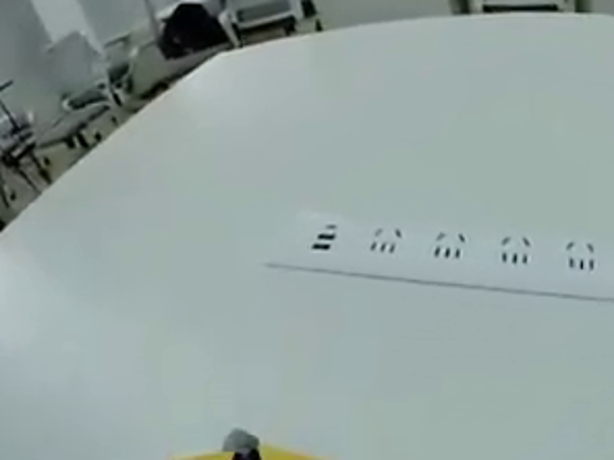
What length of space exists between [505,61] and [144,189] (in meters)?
0.460

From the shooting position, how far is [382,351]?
222 mm

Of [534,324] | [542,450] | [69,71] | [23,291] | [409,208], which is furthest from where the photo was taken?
[69,71]

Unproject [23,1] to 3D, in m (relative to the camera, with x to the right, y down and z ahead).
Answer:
(-2.920, -2.588, 3.571)

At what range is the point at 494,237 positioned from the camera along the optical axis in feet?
0.863

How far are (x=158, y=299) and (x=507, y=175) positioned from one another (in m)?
0.276

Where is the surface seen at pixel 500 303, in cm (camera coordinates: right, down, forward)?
(10.8, 3.8, 22.3)

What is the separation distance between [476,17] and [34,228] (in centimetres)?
76.2

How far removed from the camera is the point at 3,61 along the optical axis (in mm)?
3493

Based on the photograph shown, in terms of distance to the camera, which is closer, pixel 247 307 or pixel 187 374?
pixel 187 374

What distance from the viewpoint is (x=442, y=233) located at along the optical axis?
28.0cm

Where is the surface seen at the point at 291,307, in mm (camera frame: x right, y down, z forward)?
(-9, 47, 265)

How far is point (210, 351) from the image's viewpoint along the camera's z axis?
0.828 ft

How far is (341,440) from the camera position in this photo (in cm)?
18.8

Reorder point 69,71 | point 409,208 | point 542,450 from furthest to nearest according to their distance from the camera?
point 69,71
point 409,208
point 542,450

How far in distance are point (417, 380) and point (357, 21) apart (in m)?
2.529

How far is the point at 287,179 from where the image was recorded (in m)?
0.387

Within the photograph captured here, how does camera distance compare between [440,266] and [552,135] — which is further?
[552,135]

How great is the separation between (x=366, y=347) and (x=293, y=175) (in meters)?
0.202

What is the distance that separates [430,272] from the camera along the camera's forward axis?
25.6cm

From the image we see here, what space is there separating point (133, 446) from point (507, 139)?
0.358 m

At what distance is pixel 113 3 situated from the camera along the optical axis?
3.537m

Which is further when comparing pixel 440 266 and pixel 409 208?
pixel 409 208
